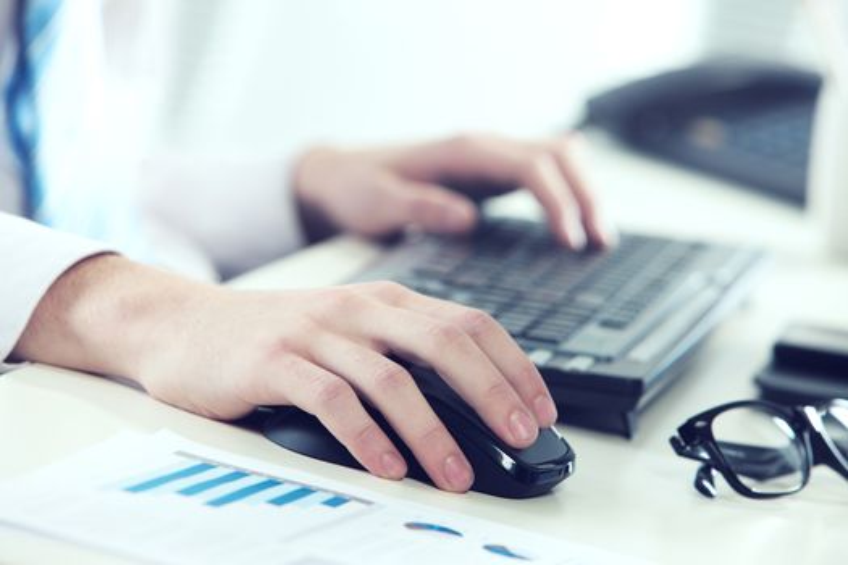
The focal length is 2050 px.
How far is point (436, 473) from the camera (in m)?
0.757
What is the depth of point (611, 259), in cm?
102.8
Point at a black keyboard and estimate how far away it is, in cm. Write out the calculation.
Location: (577, 299)
Edges: (361, 273), (703, 318)
Size in pixels = sqrt((703 - 361)^2 + (318 - 273)^2) = 345 px
Physical size ≈ 16.0 cm
Depth = focal length * physical size / size in pixels = 2050 * 16.0 / 345 = 95.1 cm
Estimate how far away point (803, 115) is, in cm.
132.8
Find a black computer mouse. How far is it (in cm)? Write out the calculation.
Location: (465, 431)
Edges: (265, 422), (572, 464)
Size in pixels = sqrt((572 - 265)^2 + (464 - 422)^2) = 310 px
Physical size ≈ 11.5 cm
Depth = focal length * physical size / size in pixels = 2050 * 11.5 / 310 = 76.0 cm
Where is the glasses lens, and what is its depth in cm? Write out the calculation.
Location: (761, 449)
Edges: (722, 412), (800, 486)
Size in pixels = sqrt((800 - 722)^2 + (486 - 412)^2) = 108 px
Physical size ≈ 4.2 cm
Depth = focal length * physical size / size in pixels = 2050 * 4.2 / 108 = 79.7 cm
